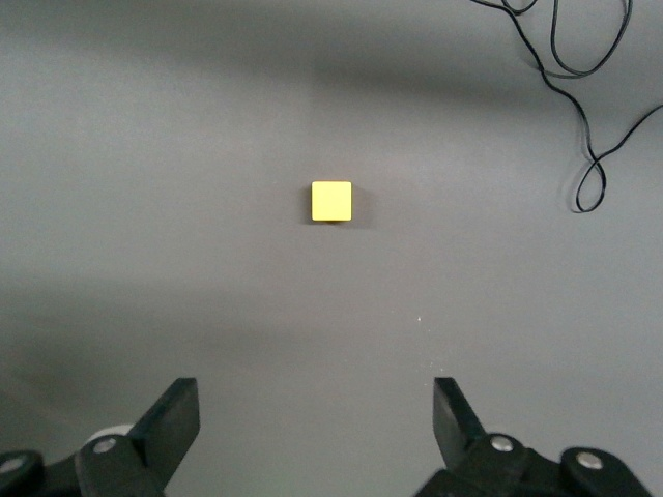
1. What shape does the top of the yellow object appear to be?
a square
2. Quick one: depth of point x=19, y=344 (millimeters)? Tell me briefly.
About 603 mm.
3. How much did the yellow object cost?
I can't tell its price from the photo.
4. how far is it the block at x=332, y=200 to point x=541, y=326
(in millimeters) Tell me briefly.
approx 364 mm
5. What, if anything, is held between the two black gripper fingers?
nothing
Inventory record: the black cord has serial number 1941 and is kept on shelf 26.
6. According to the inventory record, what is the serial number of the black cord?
The black cord's serial number is 1941.
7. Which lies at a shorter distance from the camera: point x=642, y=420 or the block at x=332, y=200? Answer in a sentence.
Pretty sure it's the block at x=332, y=200.
